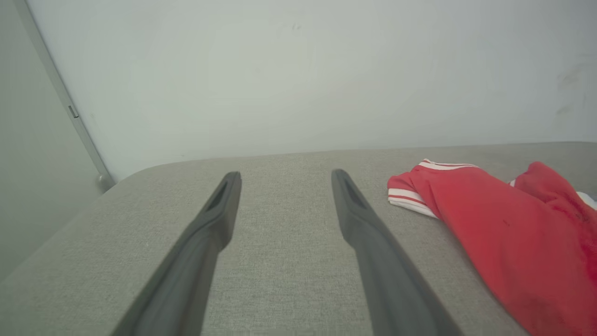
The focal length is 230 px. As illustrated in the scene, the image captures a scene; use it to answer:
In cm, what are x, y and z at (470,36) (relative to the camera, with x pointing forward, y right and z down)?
(53.4, 42.2, -30.1)

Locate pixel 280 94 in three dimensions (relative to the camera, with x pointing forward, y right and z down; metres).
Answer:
(0.608, -0.044, -0.175)

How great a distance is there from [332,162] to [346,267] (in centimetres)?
22.7

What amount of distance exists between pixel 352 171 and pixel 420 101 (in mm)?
367

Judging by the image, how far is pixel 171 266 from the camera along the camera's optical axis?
0.200 ft

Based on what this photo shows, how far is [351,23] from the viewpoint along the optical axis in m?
0.531

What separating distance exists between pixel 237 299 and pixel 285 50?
1.754ft

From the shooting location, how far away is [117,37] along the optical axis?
550mm

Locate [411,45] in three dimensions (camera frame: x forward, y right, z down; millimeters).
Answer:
(547, 280, -280)

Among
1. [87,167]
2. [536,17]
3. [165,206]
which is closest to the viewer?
[165,206]

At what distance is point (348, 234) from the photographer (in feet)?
0.264

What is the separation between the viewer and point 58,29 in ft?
1.771

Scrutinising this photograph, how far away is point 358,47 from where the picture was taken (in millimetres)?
553

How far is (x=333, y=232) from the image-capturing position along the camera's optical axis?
26.8 cm

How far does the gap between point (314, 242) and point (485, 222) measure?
0.174 meters

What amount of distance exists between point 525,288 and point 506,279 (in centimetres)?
1.6

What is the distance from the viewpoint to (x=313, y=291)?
0.210 metres

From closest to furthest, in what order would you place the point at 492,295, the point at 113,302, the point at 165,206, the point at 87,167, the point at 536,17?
the point at 492,295 < the point at 113,302 < the point at 165,206 < the point at 536,17 < the point at 87,167

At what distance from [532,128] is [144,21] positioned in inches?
42.87

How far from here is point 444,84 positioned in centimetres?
58.5

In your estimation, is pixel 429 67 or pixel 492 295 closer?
pixel 492 295

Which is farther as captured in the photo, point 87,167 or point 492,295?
point 87,167
